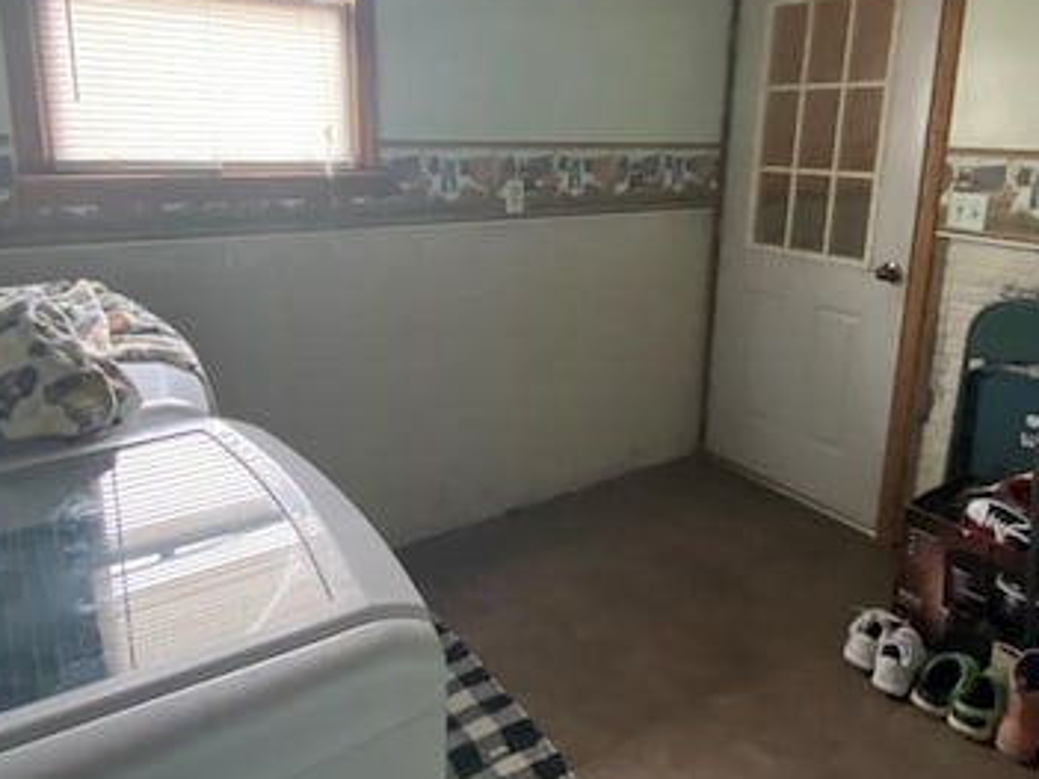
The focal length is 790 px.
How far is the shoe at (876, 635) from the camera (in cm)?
214.3
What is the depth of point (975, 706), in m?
1.90
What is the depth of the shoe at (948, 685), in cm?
201.0
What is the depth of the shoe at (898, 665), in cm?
203.5
